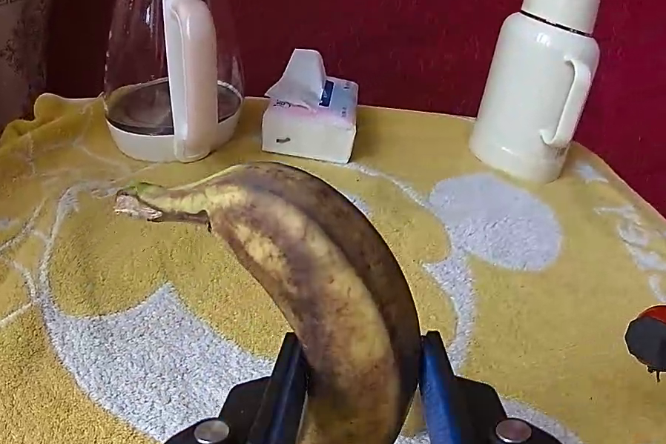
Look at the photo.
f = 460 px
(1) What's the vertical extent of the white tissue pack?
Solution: 6.7 cm.
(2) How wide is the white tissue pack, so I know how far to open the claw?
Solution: 9.1 cm.
